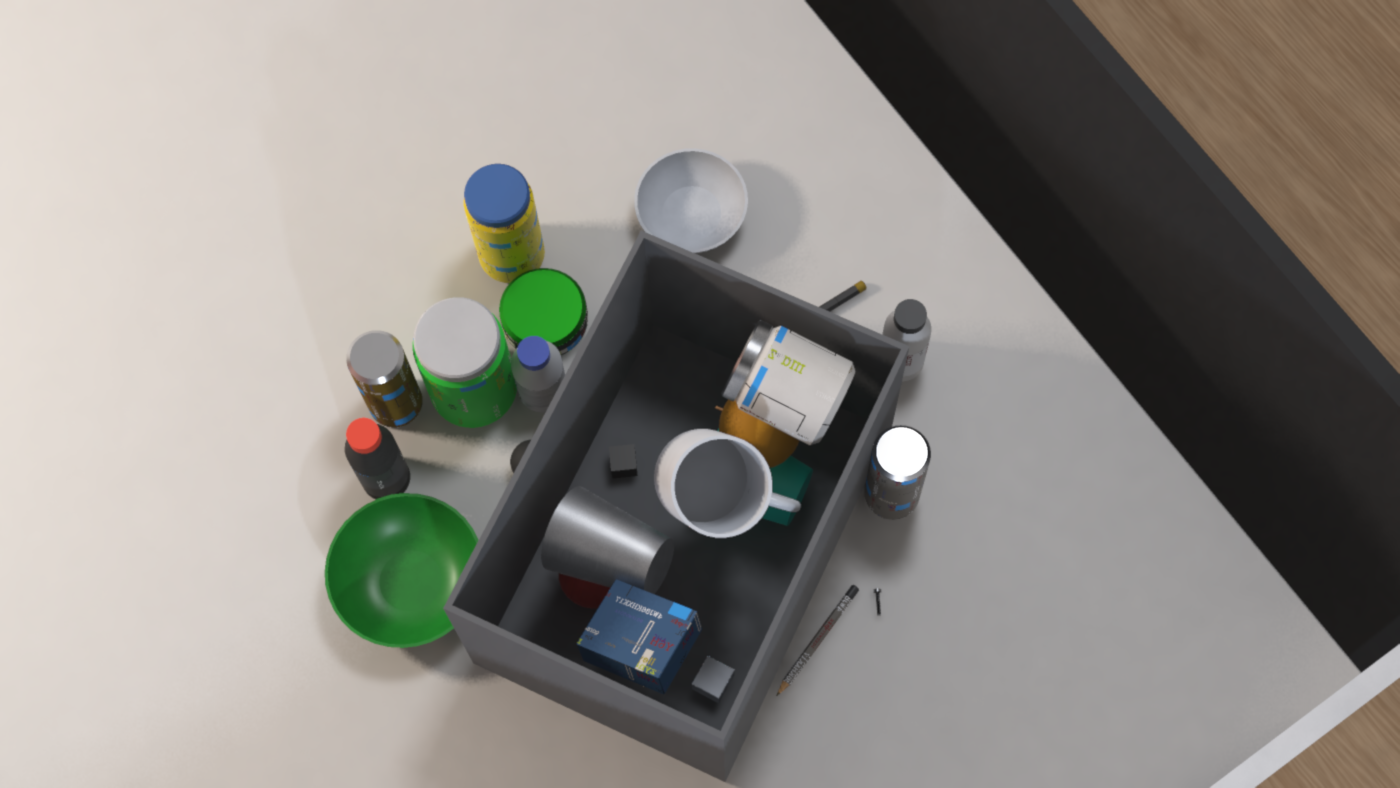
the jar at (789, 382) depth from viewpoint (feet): 6.1
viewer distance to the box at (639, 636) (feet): 6.2
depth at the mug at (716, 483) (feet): 6.4
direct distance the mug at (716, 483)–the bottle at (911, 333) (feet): 0.8
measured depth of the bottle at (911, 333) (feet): 6.6
